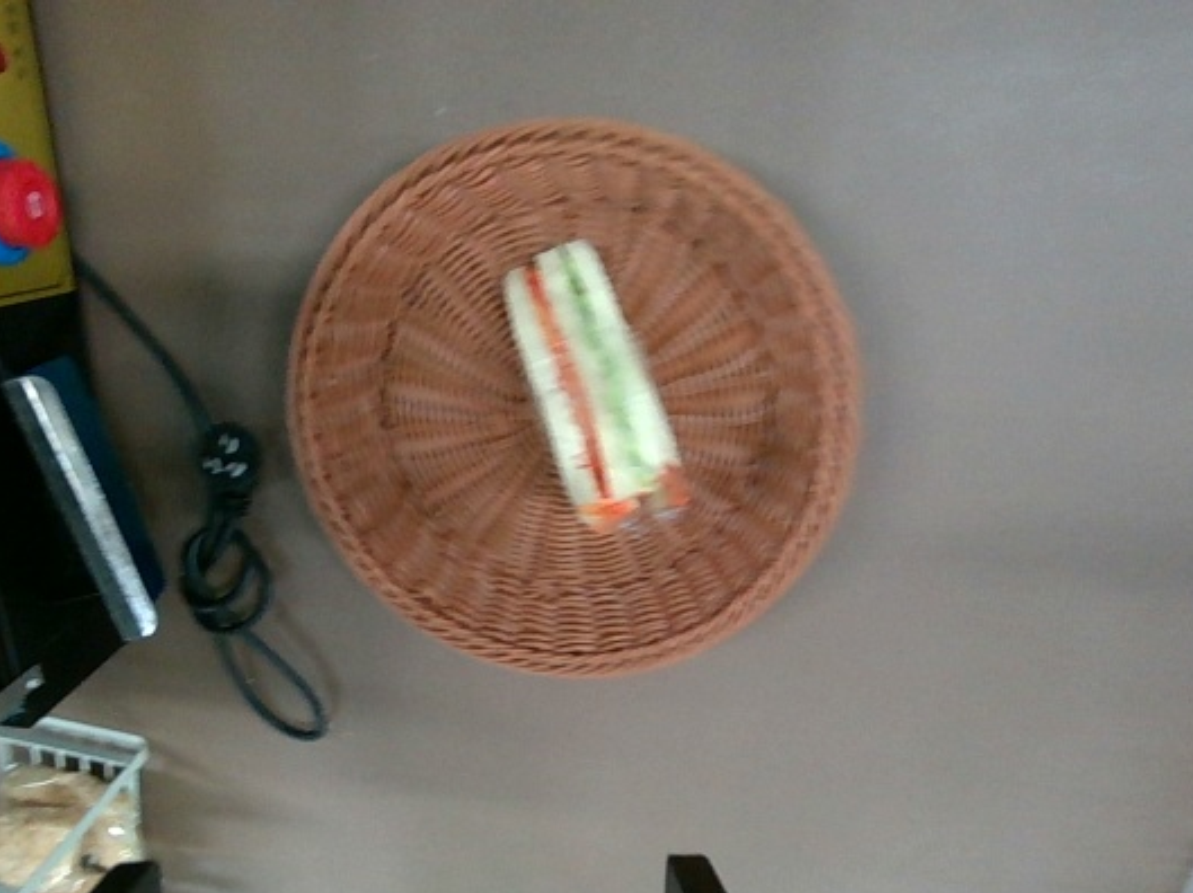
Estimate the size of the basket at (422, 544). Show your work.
Physical size ≈ 29.2 cm
Edge pixels: (289, 399), (858, 399)
Size in pixels = 858 − 289 = 569 px
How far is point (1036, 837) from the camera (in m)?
0.571
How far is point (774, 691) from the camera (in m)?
0.555
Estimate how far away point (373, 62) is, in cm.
44.3
